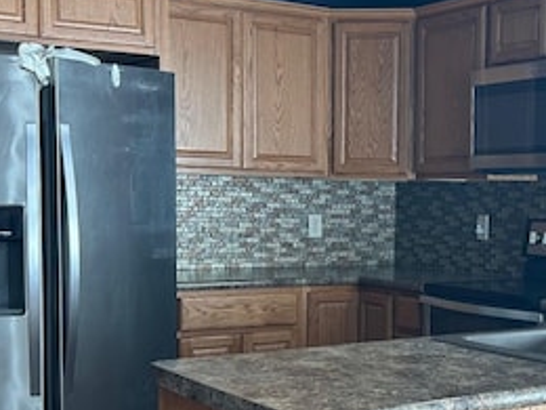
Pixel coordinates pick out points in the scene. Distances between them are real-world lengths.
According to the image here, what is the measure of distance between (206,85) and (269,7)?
489 mm

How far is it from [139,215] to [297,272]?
1163 millimetres

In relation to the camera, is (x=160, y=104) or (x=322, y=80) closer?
(x=160, y=104)

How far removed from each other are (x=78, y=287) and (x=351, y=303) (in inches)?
53.3

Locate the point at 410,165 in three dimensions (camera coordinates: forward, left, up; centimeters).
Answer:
(481, -66, 19)

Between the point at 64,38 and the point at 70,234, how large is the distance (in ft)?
2.59

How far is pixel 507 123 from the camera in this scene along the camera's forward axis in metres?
4.02

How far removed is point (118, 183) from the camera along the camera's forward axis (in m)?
3.85

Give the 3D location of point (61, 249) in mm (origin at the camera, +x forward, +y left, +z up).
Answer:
(3727, 744, -163)

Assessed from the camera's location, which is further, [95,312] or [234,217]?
[234,217]

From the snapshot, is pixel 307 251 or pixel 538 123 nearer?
pixel 538 123

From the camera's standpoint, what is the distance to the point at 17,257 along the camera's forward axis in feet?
12.2

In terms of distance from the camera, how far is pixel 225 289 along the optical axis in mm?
4311

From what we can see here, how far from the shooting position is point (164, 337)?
13.1ft

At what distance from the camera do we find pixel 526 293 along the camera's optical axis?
372cm

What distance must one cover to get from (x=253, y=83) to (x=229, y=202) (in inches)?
24.6

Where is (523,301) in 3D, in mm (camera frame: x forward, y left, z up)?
(3571, -912, -350)

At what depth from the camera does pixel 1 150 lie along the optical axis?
12.0ft

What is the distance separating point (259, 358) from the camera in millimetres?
2038

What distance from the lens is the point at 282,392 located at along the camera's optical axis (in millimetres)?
1706

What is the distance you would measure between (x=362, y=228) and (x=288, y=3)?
4.00 ft
